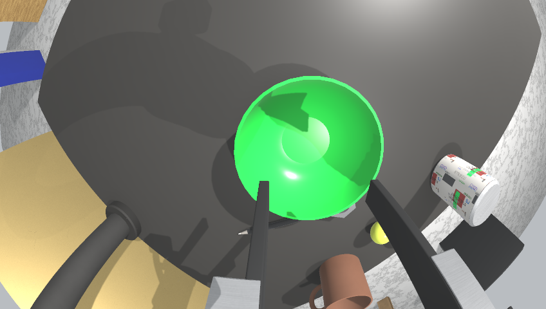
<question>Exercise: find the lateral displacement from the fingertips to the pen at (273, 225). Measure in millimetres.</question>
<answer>32 mm to the left.</answer>
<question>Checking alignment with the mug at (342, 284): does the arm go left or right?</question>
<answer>Right.</answer>
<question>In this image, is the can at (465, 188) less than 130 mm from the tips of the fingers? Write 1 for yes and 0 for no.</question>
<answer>0</answer>
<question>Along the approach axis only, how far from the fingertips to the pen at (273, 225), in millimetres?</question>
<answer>112 mm.</answer>
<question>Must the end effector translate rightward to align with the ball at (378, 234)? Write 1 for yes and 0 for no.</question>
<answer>1</answer>
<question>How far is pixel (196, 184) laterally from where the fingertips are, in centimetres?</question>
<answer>14.8 cm to the left.</answer>
